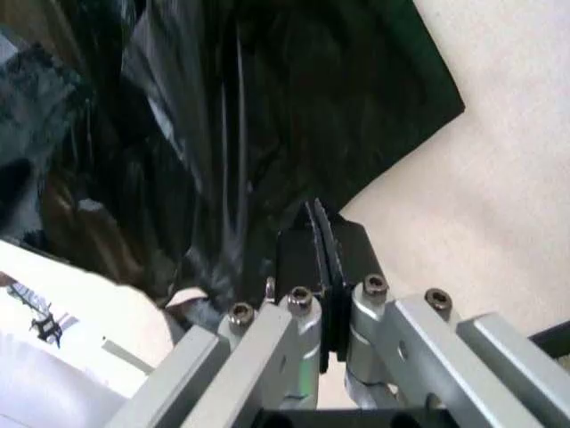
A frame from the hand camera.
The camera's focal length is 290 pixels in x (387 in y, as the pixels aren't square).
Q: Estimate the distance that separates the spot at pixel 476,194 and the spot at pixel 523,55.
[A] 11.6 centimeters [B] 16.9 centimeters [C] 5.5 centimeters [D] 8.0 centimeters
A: [A] 11.6 centimeters
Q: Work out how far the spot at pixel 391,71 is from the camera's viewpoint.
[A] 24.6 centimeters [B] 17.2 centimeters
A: [A] 24.6 centimeters
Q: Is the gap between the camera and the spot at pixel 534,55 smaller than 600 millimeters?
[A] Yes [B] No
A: [A] Yes
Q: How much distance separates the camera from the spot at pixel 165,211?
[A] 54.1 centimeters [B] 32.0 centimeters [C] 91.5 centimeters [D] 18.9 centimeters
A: [B] 32.0 centimeters
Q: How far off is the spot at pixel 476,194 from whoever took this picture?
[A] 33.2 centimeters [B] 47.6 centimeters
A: [A] 33.2 centimeters
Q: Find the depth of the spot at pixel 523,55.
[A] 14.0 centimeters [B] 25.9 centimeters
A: [B] 25.9 centimeters
